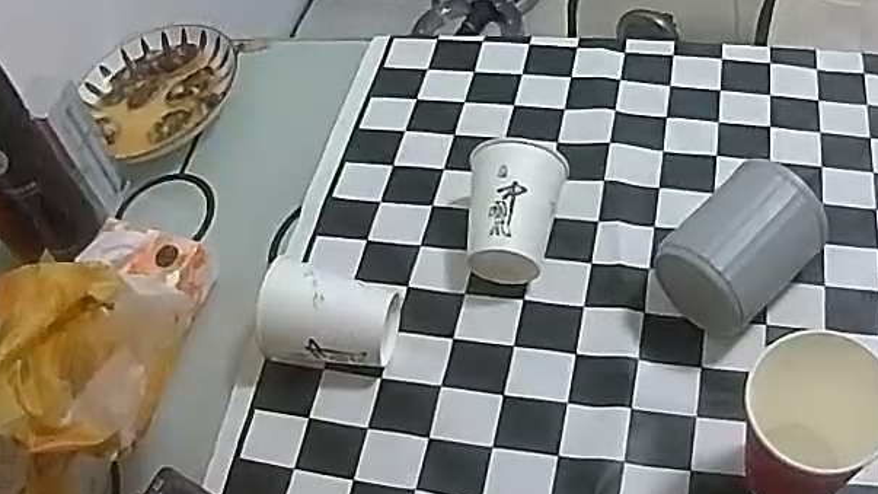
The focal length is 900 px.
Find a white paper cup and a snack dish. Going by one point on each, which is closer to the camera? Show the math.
White paper cup: pixel (325, 314), depth ≈ 58.3 cm
Snack dish: pixel (157, 92), depth ≈ 79.5 cm
Depths: 58.3 < 79.5
Closer: white paper cup
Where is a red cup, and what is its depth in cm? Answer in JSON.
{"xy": [817, 420], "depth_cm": 48.1}
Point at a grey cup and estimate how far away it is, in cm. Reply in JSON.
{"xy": [740, 245], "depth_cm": 57.4}
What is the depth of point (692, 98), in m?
0.761
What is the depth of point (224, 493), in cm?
56.8
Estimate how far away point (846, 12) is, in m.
1.267
